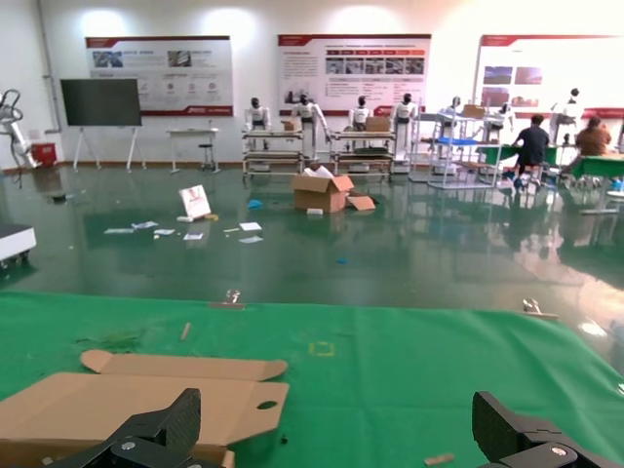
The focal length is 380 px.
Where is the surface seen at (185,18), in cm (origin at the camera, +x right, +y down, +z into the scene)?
(-217.9, -370.7, 642.1)

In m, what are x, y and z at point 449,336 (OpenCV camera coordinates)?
(0.232, 0.172, 0.651)

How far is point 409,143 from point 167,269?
5.292m

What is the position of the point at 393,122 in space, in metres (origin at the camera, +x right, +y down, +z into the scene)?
(1.426, -2.052, 6.864)

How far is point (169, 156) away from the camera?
7121 millimetres

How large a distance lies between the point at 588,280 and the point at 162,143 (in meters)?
6.736

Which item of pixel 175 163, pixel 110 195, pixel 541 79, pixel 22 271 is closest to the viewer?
pixel 22 271

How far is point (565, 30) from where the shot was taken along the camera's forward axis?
6.036m

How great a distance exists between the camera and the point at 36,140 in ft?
20.722

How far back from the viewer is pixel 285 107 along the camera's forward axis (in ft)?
22.852

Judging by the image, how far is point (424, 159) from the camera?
22.780 ft

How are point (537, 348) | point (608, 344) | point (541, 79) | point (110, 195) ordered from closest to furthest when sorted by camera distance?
point (537, 348) → point (608, 344) → point (110, 195) → point (541, 79)

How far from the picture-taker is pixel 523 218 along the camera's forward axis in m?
4.811

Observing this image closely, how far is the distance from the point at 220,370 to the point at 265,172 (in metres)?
6.434

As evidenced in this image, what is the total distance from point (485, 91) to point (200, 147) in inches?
199.82

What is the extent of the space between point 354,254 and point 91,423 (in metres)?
3.150

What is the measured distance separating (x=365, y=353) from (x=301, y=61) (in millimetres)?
6993

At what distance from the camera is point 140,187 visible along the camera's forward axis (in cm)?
571.5

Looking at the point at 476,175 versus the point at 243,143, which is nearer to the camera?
the point at 476,175

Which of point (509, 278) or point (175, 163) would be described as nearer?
point (509, 278)

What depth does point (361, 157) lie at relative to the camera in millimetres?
6534

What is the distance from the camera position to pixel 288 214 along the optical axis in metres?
4.622
